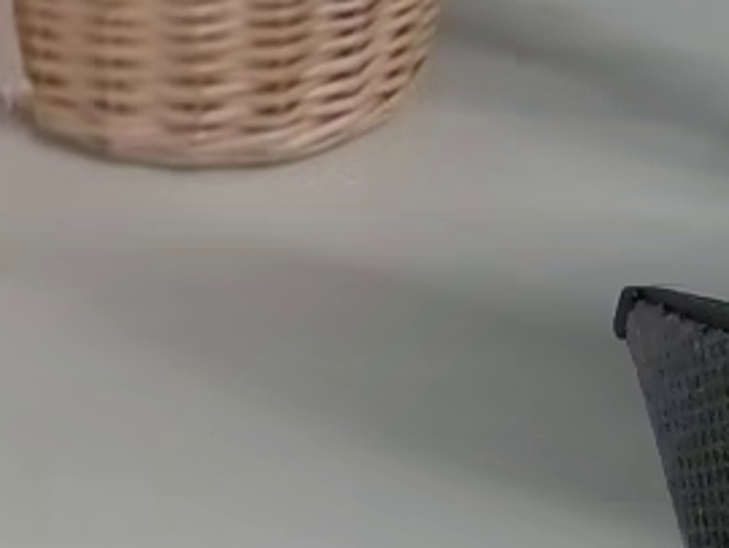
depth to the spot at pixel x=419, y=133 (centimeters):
45.5
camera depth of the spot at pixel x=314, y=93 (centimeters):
41.4
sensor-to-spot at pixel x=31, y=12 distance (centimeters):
38.9
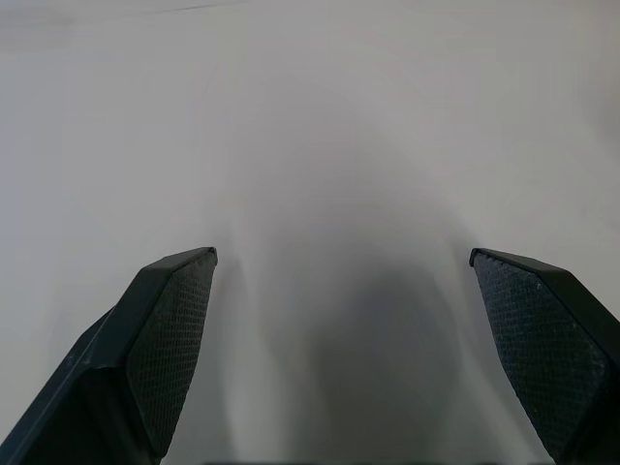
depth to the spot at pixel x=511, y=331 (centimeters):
8.1
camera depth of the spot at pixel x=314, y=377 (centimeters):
9.6
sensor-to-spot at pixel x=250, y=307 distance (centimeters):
10.8
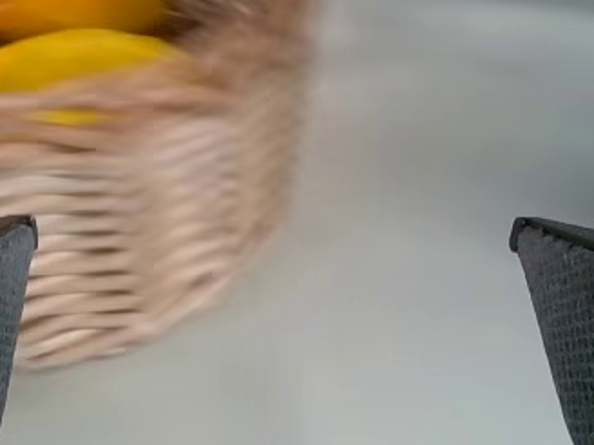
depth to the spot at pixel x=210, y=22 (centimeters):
29.9
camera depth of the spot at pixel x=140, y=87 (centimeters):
16.5
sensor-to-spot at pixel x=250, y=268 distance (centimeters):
25.9
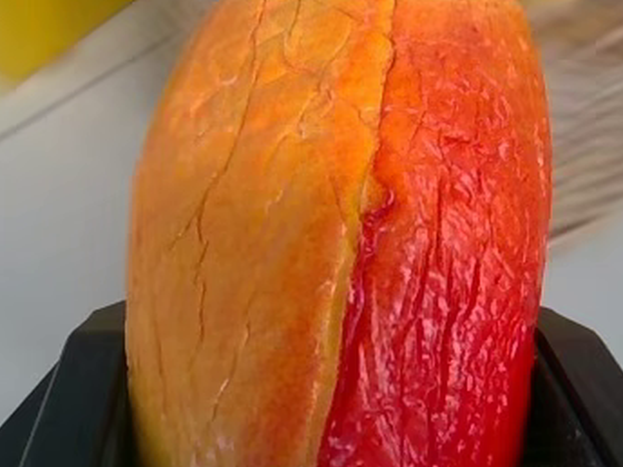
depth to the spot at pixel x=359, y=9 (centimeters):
7.5
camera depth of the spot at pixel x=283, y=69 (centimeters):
7.1
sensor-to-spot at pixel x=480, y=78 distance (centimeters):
7.4
